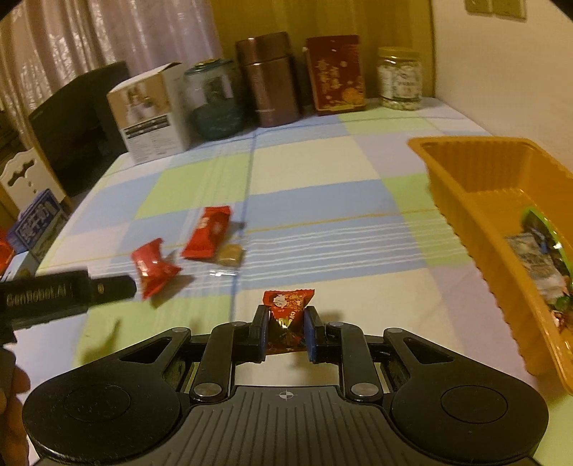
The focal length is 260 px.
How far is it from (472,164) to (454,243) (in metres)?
0.11

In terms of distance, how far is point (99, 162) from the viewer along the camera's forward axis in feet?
2.20

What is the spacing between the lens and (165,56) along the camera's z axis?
1034 millimetres

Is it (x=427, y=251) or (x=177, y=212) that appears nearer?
(x=427, y=251)

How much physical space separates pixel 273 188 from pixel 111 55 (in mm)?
1481

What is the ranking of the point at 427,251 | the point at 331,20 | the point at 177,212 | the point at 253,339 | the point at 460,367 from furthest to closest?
the point at 331,20 → the point at 177,212 → the point at 427,251 → the point at 253,339 → the point at 460,367

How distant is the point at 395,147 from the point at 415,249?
214mm

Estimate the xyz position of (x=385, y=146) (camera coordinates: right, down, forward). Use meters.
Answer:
(0.153, -0.156, 0.370)

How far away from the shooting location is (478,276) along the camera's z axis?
0.19m

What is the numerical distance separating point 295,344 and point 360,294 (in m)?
0.10

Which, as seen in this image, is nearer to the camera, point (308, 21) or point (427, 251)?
point (427, 251)

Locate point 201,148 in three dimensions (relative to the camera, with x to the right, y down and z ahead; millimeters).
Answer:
(-165, -196, 486)

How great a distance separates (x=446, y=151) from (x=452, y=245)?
0.10 m

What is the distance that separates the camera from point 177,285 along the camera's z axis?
24.8 cm

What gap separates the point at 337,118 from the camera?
18.73 inches

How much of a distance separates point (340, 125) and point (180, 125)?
309 mm

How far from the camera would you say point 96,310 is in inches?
9.36

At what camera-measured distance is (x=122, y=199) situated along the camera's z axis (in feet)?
1.34

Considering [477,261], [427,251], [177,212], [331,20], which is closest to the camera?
[477,261]

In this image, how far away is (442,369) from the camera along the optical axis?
5.9cm

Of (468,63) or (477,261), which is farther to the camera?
(468,63)

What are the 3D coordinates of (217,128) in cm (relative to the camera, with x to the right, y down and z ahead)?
(-13.2, -23.7, 48.3)

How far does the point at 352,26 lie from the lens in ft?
1.39
